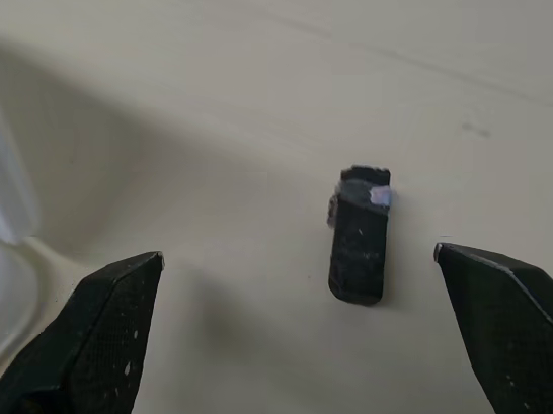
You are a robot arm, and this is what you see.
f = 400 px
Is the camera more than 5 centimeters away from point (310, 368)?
Yes.
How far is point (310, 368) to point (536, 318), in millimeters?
64 millimeters.
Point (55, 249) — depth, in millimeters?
136 millimeters.
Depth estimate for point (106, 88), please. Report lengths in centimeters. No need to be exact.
18 centimeters.
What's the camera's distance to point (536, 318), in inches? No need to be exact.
3 inches.
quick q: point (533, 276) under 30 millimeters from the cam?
No.
